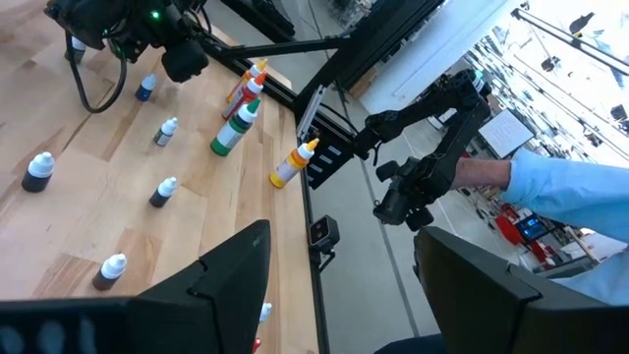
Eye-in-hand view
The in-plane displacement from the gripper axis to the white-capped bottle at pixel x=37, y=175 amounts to 268 mm left and 40 mm down.
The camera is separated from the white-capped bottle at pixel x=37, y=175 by 290 mm.
